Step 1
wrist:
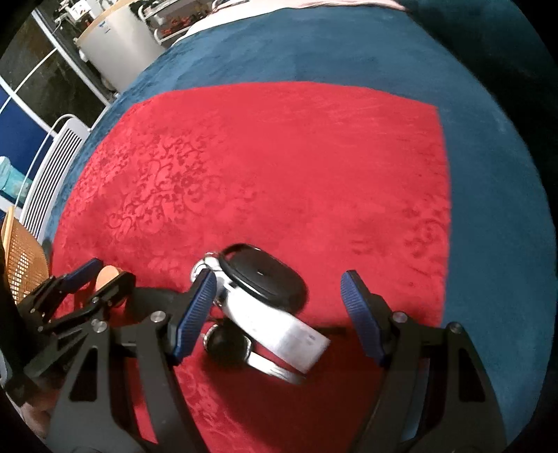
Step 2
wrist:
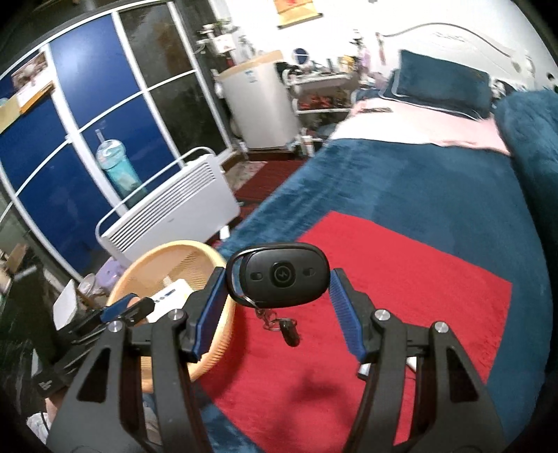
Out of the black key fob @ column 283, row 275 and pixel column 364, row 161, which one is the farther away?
pixel column 364, row 161
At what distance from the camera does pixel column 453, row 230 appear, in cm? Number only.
33.2
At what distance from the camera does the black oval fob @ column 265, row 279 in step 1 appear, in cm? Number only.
12.0
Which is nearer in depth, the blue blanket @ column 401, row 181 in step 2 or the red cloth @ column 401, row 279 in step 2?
red cloth
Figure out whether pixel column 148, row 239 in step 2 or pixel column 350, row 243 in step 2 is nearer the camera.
pixel column 350, row 243 in step 2
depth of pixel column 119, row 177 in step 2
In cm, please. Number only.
120.0
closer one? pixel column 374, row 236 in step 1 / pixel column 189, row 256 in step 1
pixel column 374, row 236 in step 1
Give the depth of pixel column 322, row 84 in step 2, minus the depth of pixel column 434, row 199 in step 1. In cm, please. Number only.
117.9
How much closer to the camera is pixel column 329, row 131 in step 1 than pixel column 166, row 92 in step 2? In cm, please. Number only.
120.6
